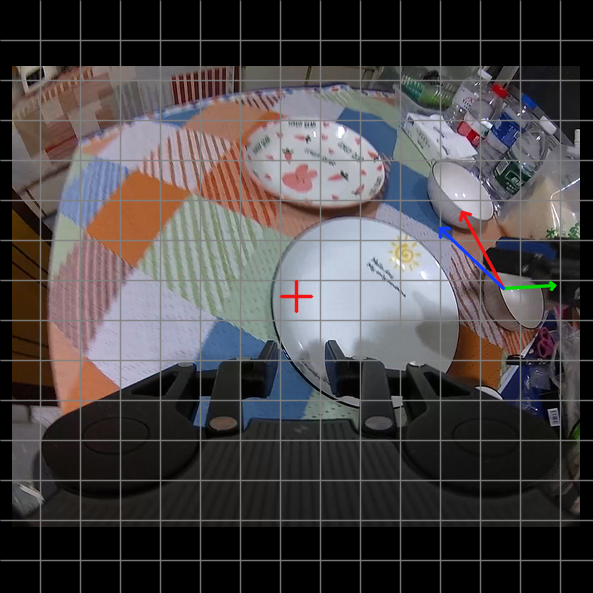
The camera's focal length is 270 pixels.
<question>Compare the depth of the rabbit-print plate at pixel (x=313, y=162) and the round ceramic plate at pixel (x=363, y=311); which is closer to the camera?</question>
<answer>The round ceramic plate sits closer.</answer>
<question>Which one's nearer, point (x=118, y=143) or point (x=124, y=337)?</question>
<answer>That would be point (x=124, y=337).</answer>
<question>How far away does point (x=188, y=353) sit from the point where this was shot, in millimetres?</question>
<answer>Roughly 240 millimetres from the viewpoint.</answer>
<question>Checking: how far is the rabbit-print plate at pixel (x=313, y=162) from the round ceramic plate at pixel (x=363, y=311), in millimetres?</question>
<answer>roughly 230 millimetres</answer>
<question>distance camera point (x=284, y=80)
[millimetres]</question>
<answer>About 995 millimetres.</answer>
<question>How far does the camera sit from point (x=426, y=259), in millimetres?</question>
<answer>Its depth is about 276 millimetres.</answer>
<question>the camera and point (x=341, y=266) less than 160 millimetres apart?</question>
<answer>No.</answer>
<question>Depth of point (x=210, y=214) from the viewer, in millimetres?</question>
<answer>Point (x=210, y=214) sits about 307 millimetres away.</answer>
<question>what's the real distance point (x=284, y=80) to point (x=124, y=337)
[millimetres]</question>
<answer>That's roughly 1302 millimetres.</answer>
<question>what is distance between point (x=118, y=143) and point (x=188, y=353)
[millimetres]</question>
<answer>approx 404 millimetres</answer>
